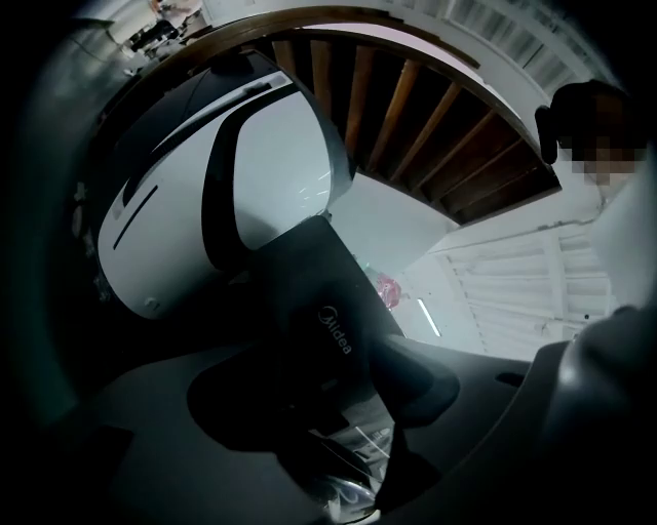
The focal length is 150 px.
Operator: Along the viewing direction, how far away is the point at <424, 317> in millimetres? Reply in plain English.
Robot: Looks like 3633mm.
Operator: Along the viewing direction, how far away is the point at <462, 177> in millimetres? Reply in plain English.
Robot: Looks like 1070mm.
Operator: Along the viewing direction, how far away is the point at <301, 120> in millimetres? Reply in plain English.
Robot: Looks like 303mm.
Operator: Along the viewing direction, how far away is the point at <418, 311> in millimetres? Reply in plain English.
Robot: Looks like 3773mm.
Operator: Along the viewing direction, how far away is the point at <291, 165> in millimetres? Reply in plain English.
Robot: Looks like 336mm.
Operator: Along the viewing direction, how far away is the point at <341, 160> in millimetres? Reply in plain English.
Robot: Looks like 383mm.
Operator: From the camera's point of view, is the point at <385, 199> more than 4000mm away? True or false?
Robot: False
